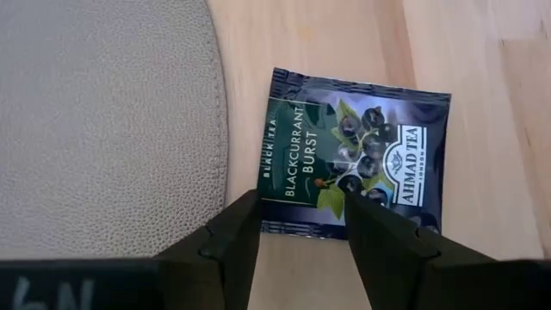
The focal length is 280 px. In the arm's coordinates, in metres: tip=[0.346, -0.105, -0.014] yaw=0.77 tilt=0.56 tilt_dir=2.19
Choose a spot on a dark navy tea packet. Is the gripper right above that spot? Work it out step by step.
Dark navy tea packet: pixel (353, 155)
Spot straight below the gripper: (303, 206)
Error right in the image ≈ 0.017 m
Error up in the image ≈ 0.019 m
Image right, in the arm's axes = (cos(yaw), sin(yaw)) = (cos(0.77), sin(0.77)) = (0.718, 0.696)
Image up, in the arm's axes = (-sin(yaw), cos(yaw)) = (-0.696, 0.718)
Move = error right * image right + error up * image up = 0.017 * (0.718, 0.696) + 0.019 * (-0.696, 0.718) = (-0.001, 0.025) m
New position = tip + move = (0.346, -0.105) + (-0.001, 0.025) = (0.345, -0.080) m
Length of the move = sqrt((-0.001)^2 + 0.025^2) = 0.025 m
Lined up (within 0.02 m)? 0.025 >= 0.02, so no
